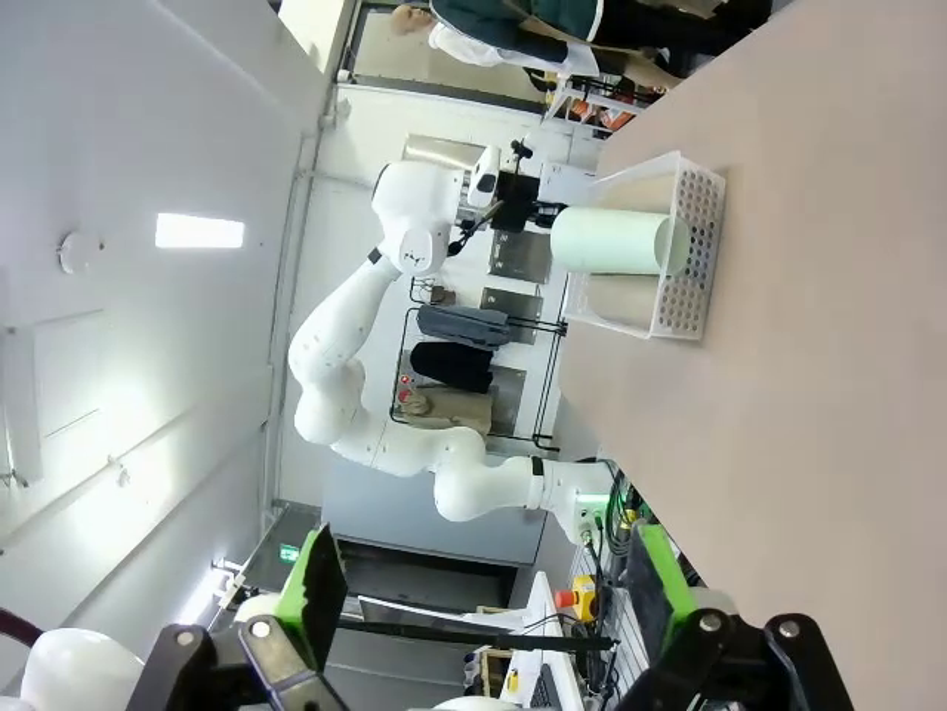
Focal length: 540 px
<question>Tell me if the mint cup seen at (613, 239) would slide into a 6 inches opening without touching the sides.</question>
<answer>Yes</answer>
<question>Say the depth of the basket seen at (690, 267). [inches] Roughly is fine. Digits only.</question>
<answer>22</answer>
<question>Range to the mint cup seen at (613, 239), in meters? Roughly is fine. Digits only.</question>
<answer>0.57</answer>
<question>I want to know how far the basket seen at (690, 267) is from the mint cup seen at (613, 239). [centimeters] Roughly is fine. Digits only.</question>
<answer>9</answer>
